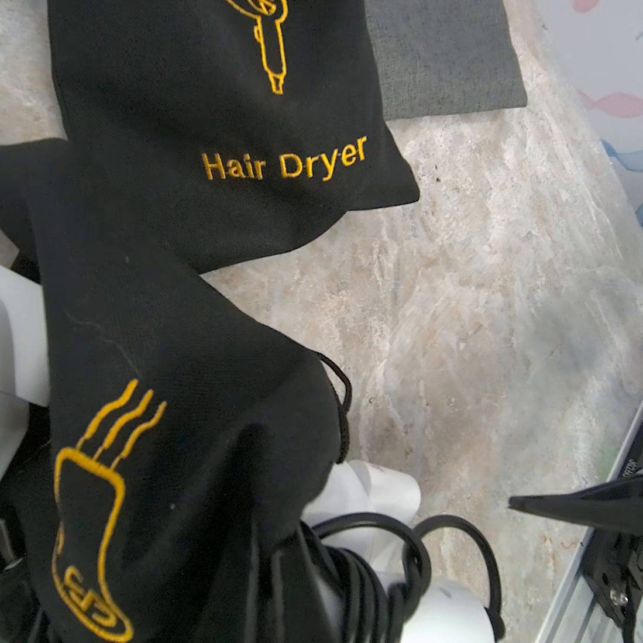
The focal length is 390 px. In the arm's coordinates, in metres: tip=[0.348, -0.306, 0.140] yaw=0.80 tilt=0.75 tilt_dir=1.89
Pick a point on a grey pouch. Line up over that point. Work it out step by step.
Grey pouch: pixel (440, 31)
Going straight down, the gripper lands at: (169, 442)
Gap right in the picture ≈ 0.204 m
Gap up in the picture ≈ 0.293 m
Picture right, in the arm's axes = (cos(yaw), sin(yaw)) = (cos(0.80), sin(0.80)) = (0.697, 0.717)
Picture up, in the arm's axes = (-sin(yaw), cos(yaw)) = (-0.717, 0.697)
Move = gap right × picture right + gap up × picture up = 0.204 × (0.697, 0.717) + 0.293 × (-0.717, 0.697) = (-0.068, 0.350) m
Goal = tip + move = (0.348, -0.306) + (-0.068, 0.350) = (0.280, 0.044) m
Distance to move = √((-0.068)² + 0.350²) = 0.357 m
Lined up to begin with (within 0.02 m)? 0.357 ≥ 0.02, so no
